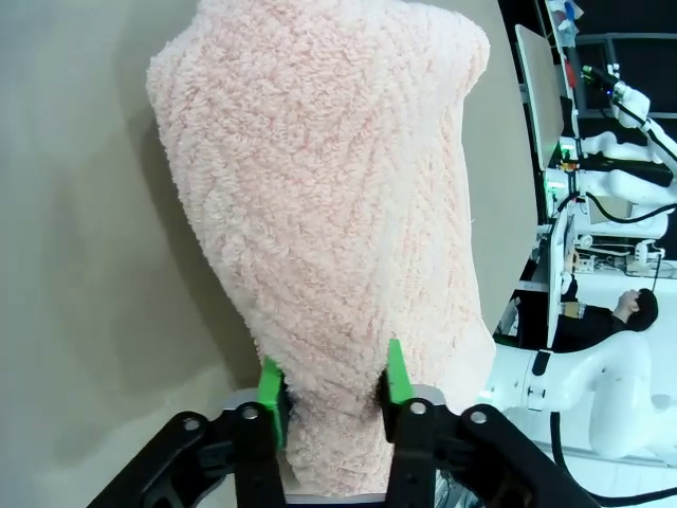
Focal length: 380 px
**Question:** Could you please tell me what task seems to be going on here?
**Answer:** Picking up or handling a cloth

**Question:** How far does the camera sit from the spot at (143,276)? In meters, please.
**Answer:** 0.131 metres

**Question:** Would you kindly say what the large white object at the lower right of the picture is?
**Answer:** It appears to be part of a white robot arm.

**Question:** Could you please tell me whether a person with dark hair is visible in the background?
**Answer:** Yes, on the right side

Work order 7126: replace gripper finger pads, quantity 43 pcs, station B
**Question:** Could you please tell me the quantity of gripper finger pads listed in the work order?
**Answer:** 43 pcs

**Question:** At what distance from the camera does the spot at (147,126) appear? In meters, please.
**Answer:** 0.128 metres

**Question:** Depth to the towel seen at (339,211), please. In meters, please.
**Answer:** 0.112 metres

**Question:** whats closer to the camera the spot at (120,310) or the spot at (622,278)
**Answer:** the spot at (120,310)

